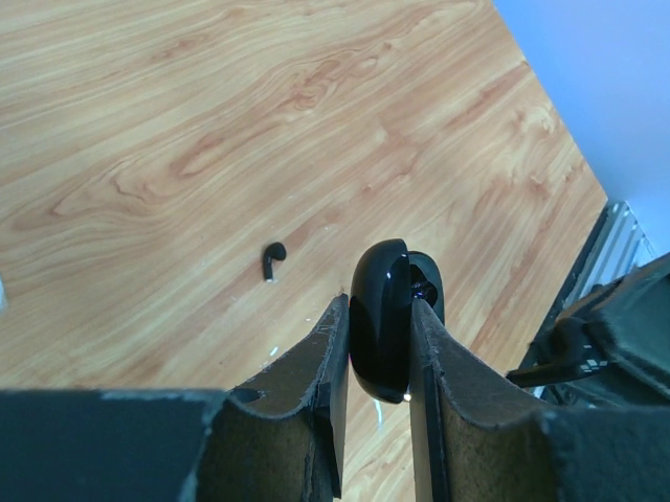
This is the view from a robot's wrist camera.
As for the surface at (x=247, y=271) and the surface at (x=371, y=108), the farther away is the surface at (x=371, y=108).
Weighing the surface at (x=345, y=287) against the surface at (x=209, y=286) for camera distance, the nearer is the surface at (x=209, y=286).
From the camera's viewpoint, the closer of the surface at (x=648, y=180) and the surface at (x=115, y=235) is the surface at (x=115, y=235).
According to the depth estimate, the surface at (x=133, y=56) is 35.1 cm from the camera.
